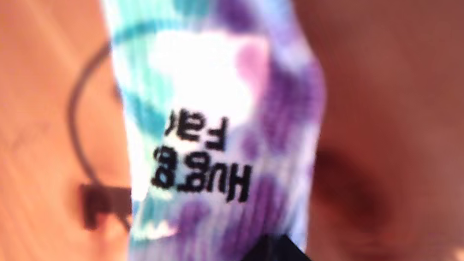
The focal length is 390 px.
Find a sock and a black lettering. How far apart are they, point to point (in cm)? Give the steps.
Sock: at (217, 69), depth ≈ 12.3 cm
Black lettering: at (243, 180), depth ≈ 12.5 cm
Offset across the image ≈ 3.6 cm
Depth offset = 12.5 - 12.3 = 0.2 cm
Straight-line distance = sqrt(offset across the image^2 + depth offset^2) = sqrt(3.6^2 + 0.2^2) = 3.6 cm
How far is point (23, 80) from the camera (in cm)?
14.8
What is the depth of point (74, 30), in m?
0.140
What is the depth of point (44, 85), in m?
0.146
